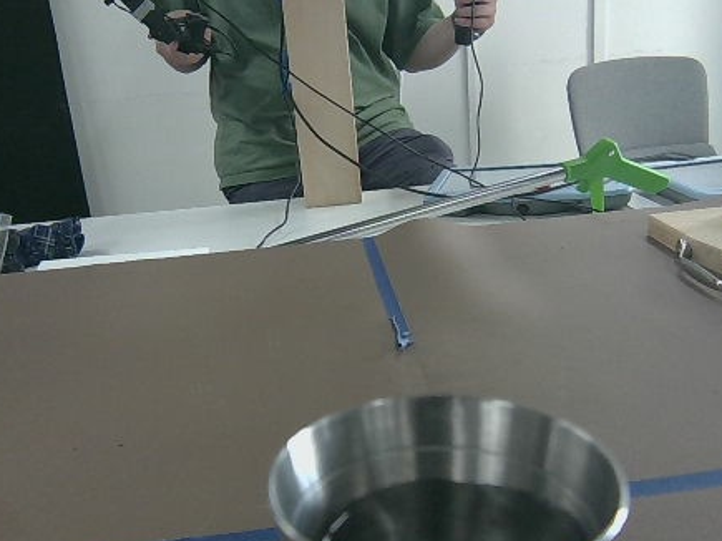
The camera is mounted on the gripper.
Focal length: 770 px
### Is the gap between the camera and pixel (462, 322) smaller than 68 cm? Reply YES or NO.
YES

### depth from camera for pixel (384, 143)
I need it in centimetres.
approximately 150.0 cm

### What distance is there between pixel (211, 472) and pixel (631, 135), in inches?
approximately 78.6 in

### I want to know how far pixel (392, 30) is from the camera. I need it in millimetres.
approximately 1612 mm

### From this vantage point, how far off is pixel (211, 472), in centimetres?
approximately 33.0 cm

